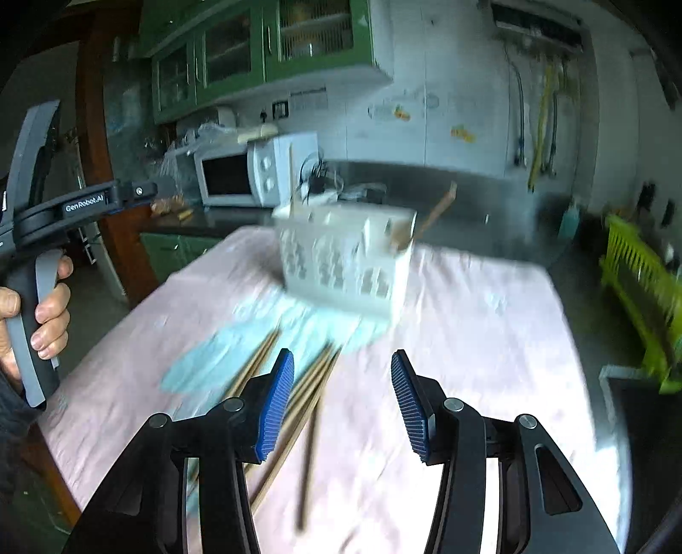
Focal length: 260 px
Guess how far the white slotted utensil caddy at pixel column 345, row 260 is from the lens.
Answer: 0.337 m
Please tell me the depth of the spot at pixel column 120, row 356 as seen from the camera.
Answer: 0.311 m
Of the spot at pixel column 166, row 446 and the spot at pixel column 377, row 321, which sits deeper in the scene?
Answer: the spot at pixel column 377, row 321
